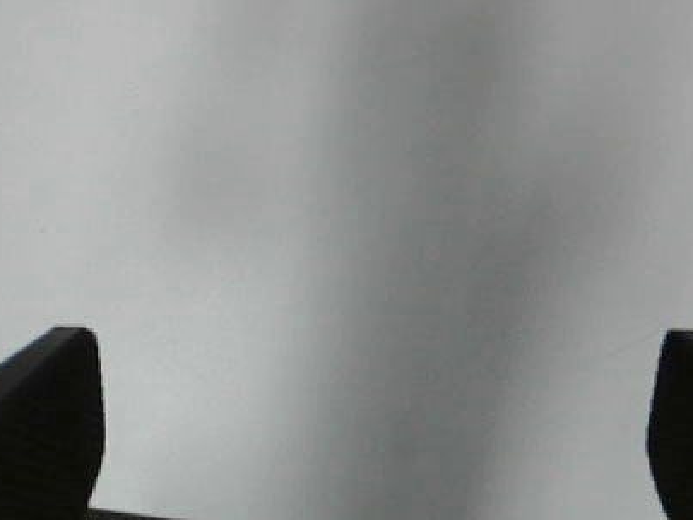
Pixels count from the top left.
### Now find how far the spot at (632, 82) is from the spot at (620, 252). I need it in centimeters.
Around 5.1 cm.

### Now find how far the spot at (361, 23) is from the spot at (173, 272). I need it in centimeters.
Around 9.0 cm.

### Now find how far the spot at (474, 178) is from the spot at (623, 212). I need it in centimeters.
Around 4.6 cm.

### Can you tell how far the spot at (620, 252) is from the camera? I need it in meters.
Around 0.252 m.

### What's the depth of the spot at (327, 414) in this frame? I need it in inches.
Around 10.3 in.

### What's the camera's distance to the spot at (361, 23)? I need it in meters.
Around 0.232 m.

